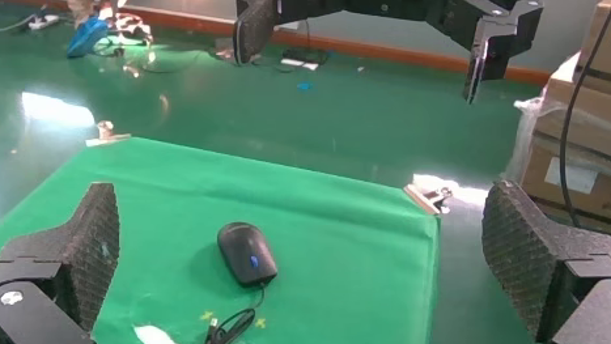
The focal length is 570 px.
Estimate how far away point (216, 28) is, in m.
3.68
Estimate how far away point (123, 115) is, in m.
2.78
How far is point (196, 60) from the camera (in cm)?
336.2
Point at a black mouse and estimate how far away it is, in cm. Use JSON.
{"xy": [246, 251], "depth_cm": 71.7}
